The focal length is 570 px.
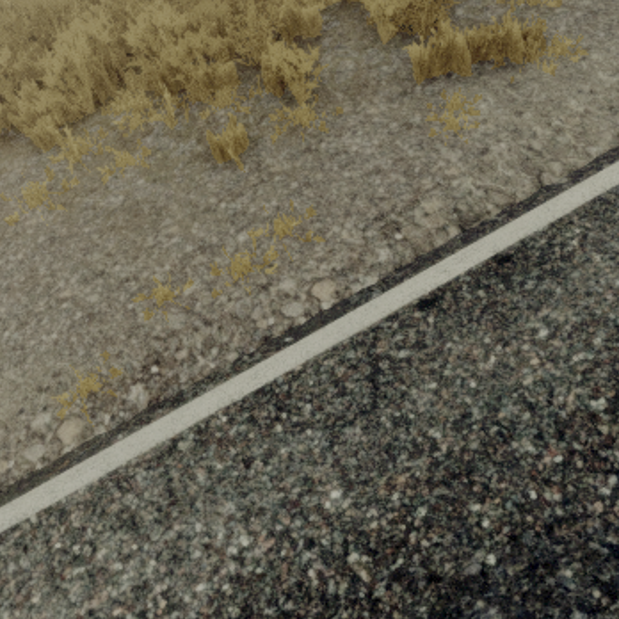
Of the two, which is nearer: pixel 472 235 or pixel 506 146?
pixel 472 235

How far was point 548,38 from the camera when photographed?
5141 mm

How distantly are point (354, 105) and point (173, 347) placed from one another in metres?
2.70

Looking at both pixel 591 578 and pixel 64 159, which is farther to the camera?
pixel 64 159

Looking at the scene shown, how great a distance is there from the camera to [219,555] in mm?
2966

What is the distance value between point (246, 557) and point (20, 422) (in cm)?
198

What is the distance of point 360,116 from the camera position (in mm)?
4990

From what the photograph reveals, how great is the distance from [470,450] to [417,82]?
132 inches

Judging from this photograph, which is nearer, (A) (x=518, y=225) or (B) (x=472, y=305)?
(B) (x=472, y=305)

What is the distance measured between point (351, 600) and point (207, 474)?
104 centimetres

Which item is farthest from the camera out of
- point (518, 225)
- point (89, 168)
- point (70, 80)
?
point (70, 80)

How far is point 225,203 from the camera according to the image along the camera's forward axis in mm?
4677

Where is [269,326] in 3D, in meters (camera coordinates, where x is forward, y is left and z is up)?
(3.93, 0.29, -0.12)

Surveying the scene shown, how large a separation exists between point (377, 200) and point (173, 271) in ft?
5.48

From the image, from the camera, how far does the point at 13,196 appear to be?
518 cm

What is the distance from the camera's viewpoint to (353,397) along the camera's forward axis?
133 inches

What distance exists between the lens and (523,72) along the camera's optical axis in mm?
4961

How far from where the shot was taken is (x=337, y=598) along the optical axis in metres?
2.77

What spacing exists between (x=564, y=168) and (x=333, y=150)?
5.75 ft

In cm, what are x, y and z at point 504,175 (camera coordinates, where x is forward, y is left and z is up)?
(435, -142, 99)

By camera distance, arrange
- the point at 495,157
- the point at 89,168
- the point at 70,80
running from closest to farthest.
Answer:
1. the point at 495,157
2. the point at 89,168
3. the point at 70,80

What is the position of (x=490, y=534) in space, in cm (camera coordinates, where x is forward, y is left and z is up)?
(283, -87, -110)

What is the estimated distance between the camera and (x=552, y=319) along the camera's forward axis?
3.45 metres
